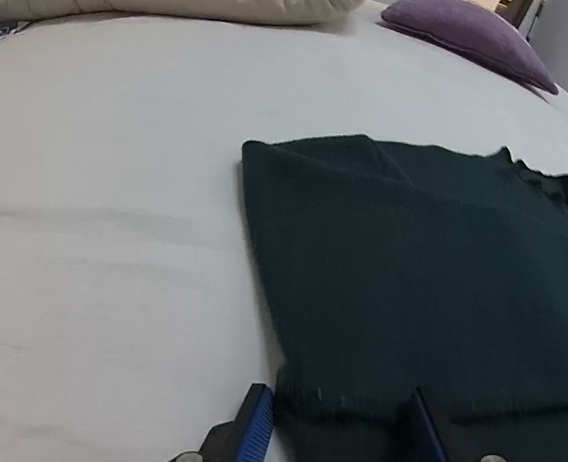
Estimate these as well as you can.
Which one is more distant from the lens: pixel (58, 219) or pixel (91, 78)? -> Pixel (91, 78).
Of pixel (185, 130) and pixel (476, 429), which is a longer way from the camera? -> I think pixel (185, 130).
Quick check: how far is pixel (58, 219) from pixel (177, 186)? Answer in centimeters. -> 6.5 cm or so.
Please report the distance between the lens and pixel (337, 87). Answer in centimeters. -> About 32.4 cm.
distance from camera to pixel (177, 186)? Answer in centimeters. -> Its depth is about 18.4 cm.
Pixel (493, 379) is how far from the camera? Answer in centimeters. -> Looks like 12.2 cm.
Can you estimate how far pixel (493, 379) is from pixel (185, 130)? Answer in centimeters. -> approx 22.4 cm
